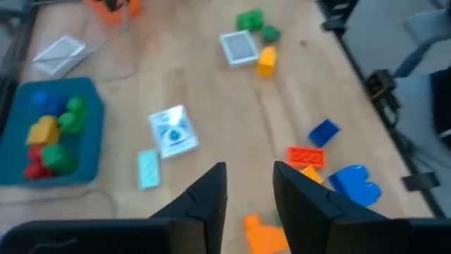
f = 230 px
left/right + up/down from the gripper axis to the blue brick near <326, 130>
Right 6.7in and down 3.4in.

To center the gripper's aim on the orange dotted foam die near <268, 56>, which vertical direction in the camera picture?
Up.

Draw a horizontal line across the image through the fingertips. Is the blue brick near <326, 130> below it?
No.

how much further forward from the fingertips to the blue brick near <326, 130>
Around 11.5in.

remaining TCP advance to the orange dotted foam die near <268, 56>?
Around 16.1in.

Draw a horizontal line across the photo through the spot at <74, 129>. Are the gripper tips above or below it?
Below.

